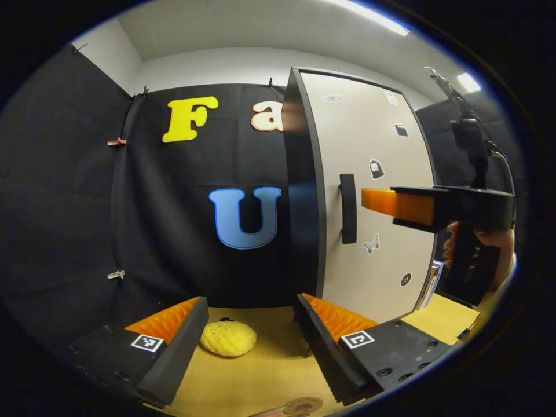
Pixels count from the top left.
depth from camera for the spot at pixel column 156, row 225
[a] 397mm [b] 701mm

b

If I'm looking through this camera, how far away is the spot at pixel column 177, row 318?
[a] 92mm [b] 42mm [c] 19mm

a

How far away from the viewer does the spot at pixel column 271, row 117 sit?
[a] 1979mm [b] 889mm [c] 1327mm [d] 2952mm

b

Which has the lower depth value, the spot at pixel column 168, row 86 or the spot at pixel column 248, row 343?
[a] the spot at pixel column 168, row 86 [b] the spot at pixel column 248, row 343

b

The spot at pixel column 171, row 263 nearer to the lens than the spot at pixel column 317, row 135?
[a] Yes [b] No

b

